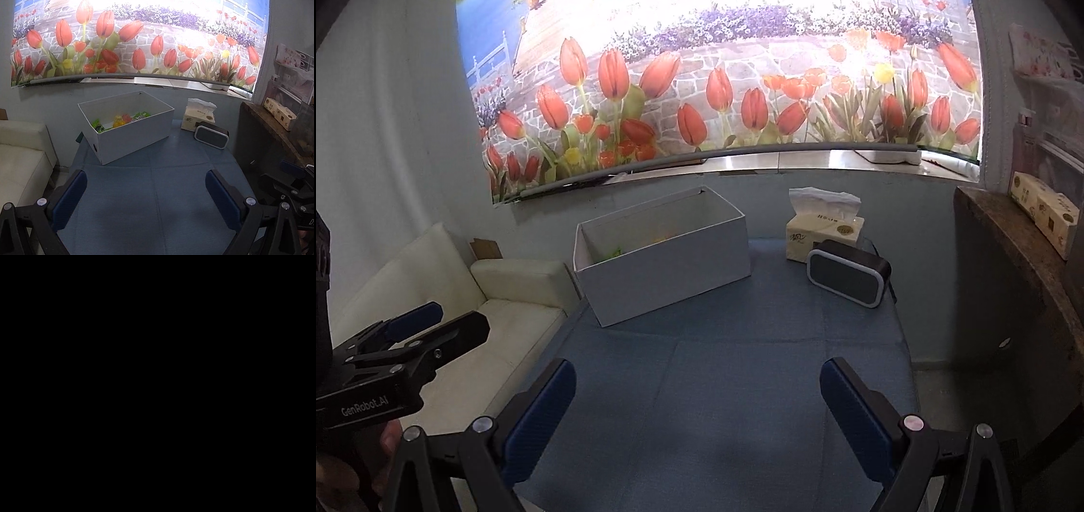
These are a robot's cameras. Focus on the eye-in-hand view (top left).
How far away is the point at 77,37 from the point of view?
462 millimetres

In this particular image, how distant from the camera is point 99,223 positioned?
254mm

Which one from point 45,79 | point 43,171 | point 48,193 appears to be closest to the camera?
point 45,79

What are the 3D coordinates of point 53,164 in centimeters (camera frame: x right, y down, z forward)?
(-73.6, 26.7, 80.9)

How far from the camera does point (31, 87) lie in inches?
22.35

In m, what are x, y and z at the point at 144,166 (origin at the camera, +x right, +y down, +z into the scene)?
(-0.039, 0.118, 0.425)

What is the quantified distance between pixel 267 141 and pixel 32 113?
6.171ft

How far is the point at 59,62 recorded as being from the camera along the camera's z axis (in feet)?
1.645

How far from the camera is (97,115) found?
0.527m

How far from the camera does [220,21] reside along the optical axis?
516mm

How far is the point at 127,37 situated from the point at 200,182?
0.614 meters

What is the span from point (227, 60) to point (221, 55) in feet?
0.167

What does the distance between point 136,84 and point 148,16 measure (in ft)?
1.110

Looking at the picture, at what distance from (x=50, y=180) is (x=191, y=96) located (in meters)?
1.082

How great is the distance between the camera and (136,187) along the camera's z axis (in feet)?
1.179

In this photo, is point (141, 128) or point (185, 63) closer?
point (141, 128)

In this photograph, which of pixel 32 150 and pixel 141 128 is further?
pixel 32 150

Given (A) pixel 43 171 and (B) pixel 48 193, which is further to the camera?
(B) pixel 48 193

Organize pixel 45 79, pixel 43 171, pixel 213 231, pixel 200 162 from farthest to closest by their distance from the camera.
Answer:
pixel 43 171, pixel 45 79, pixel 200 162, pixel 213 231

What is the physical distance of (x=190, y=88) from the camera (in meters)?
0.728

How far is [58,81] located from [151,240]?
0.758 meters

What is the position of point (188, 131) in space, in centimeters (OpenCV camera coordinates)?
(14.1, 1.6, 62.2)

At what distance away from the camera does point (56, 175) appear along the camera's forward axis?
911 millimetres
